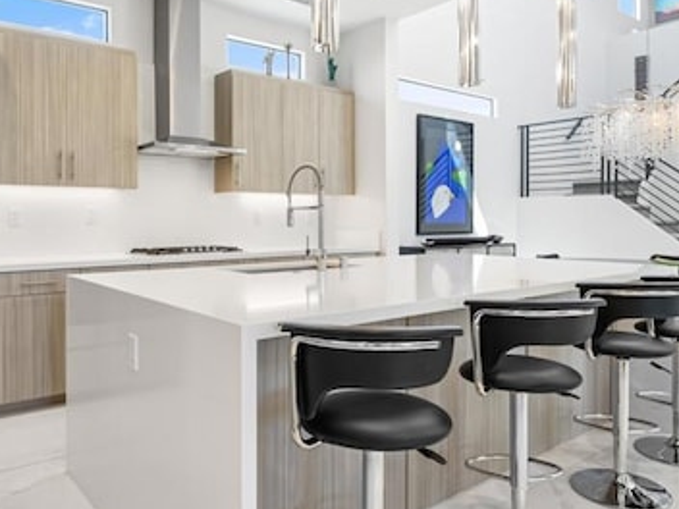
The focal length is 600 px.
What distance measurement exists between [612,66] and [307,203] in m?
7.30

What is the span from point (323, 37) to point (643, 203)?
848cm

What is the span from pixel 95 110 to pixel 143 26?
3.56ft

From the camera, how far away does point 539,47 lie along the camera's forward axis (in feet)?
29.6

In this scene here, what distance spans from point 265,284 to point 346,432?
912 millimetres

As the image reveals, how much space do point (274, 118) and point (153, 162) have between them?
1.17m

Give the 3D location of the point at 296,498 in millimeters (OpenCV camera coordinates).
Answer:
(-158, 859, 2146)

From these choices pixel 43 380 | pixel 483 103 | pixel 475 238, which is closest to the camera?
pixel 43 380

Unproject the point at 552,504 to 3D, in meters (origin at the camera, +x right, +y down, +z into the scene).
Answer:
(0.91, 1.07, 2.67)

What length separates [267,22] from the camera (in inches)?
227

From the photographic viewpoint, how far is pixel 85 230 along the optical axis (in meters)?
4.61

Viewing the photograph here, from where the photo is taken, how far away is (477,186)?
8106mm

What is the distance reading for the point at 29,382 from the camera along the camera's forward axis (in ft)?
12.6

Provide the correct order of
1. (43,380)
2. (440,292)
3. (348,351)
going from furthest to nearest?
1. (43,380)
2. (440,292)
3. (348,351)

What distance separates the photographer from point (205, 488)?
176 centimetres

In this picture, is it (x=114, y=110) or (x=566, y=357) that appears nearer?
(x=566, y=357)

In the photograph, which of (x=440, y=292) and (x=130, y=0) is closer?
(x=440, y=292)

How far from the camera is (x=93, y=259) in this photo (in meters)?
4.20

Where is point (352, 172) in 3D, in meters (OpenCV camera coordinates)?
(0.12, -0.85, 6.10)

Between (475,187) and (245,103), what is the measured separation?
392cm

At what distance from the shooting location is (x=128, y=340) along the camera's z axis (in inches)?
86.1

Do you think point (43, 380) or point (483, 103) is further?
point (483, 103)

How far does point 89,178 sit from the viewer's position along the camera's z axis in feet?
14.1
